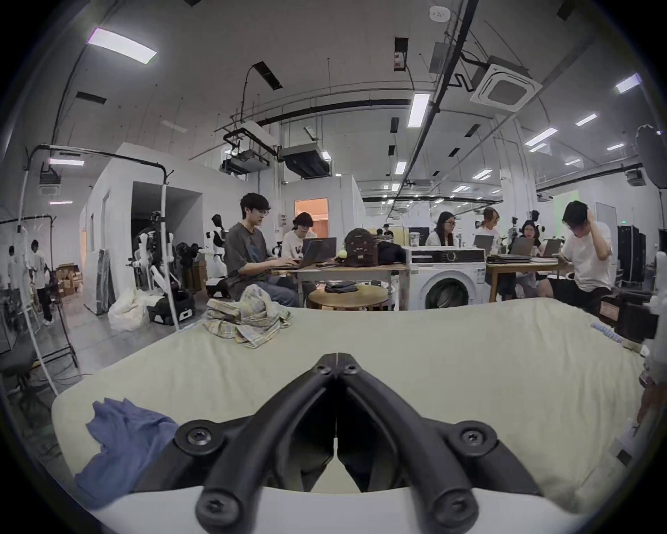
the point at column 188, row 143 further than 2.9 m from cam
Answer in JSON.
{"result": true}
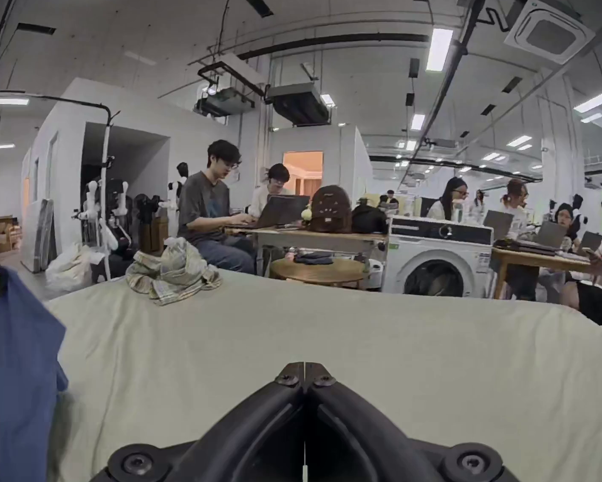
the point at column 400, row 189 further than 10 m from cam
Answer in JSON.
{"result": false}
